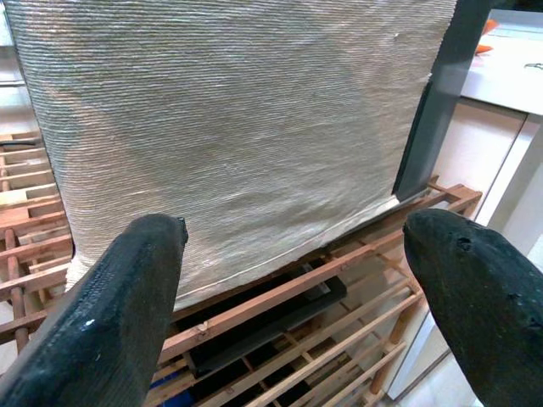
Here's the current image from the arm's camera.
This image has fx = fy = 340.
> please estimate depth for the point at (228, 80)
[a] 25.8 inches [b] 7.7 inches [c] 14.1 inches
b
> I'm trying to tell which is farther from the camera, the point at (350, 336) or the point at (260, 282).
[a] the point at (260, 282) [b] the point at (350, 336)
b
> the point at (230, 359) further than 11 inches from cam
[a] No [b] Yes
b
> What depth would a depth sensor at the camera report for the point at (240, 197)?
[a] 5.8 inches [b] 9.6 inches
b
